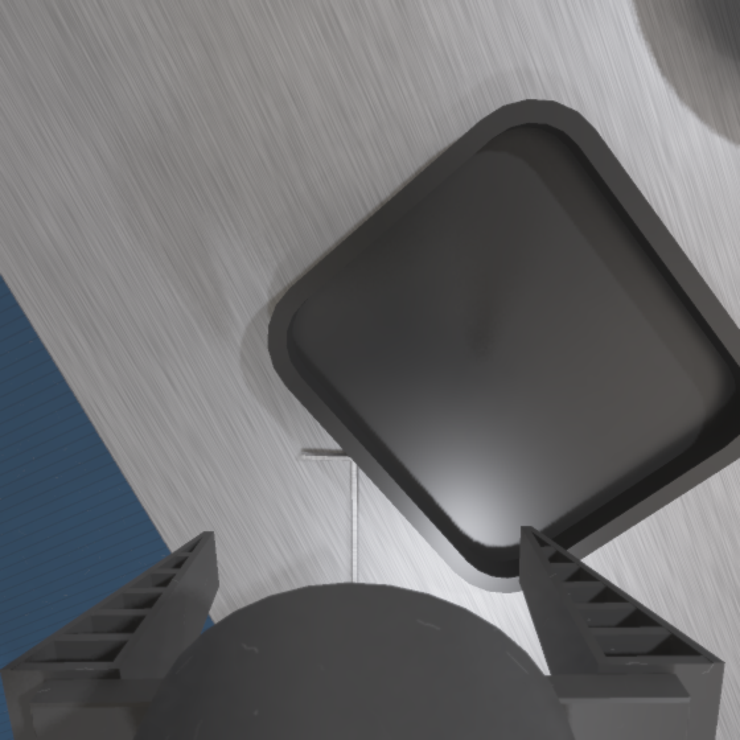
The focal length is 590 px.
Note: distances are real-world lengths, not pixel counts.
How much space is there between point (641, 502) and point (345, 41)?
183 millimetres

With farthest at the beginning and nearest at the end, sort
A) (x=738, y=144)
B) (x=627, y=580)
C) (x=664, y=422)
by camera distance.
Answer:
(x=627, y=580) > (x=664, y=422) > (x=738, y=144)

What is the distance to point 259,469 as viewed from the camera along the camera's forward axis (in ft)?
0.743

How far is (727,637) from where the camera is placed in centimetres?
23.3

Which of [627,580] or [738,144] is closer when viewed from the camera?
[738,144]

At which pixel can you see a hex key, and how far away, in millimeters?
[353,501], 224 millimeters

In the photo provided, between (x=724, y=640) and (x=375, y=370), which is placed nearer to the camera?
(x=375, y=370)

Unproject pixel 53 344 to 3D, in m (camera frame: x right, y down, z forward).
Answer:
(-0.118, -0.010, 0.218)

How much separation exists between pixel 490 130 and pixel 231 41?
0.087 m

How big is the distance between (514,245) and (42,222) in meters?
0.164

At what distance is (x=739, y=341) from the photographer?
187 mm

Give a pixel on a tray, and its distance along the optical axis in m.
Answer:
[517,348], 0.204 m

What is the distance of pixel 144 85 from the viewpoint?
0.191 m

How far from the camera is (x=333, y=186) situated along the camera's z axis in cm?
19.6

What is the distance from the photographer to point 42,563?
4.214 feet

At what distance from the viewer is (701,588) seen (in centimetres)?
22.8

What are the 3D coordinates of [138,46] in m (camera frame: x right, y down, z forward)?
(-0.075, -0.104, 0.188)

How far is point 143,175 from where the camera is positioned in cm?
19.9

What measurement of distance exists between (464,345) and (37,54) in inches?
6.71
